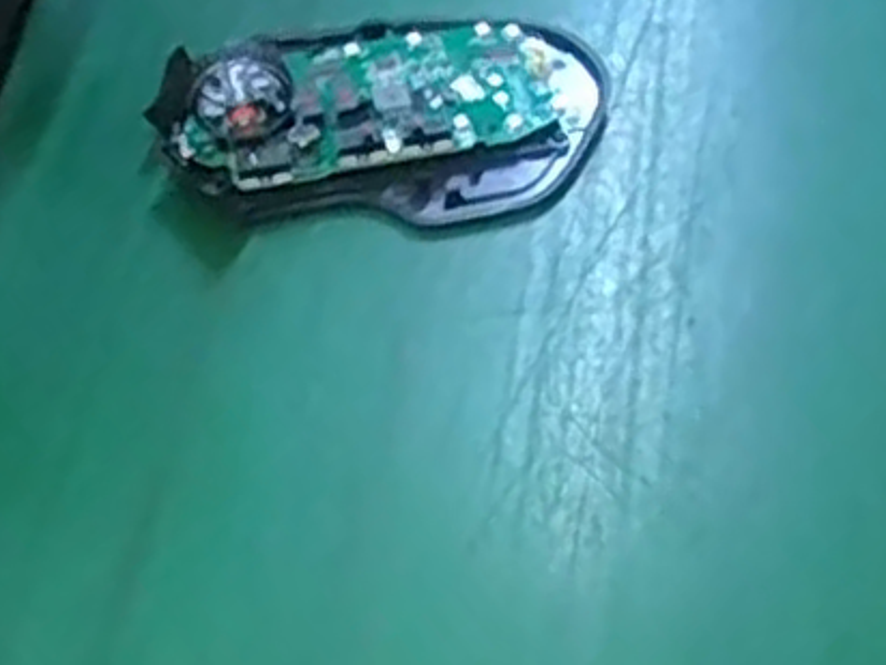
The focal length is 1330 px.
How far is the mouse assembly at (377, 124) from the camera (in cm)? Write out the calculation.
Edges: (146, 121), (609, 106)
Real size: about 12.3 cm
Size in pixels = sqrt((609 - 146)^2 + (121 - 106)^2) = 463 px
Distance from the camera = focal length * real size / size in pixels = 1330 * 12.3 / 463 = 35.3 cm
